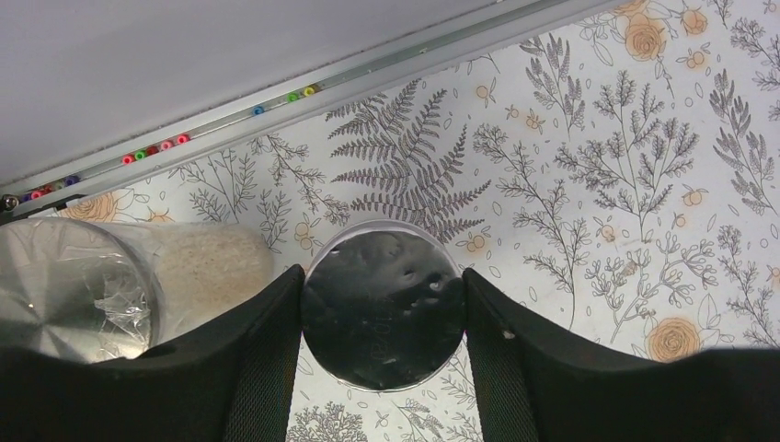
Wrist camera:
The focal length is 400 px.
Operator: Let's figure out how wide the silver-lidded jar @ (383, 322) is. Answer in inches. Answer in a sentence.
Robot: The width across the silver-lidded jar @ (383, 322) works out to 2.1 in.
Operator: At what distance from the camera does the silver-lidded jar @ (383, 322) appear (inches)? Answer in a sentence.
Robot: The silver-lidded jar @ (383, 322) has a depth from the camera of 5.1 in.
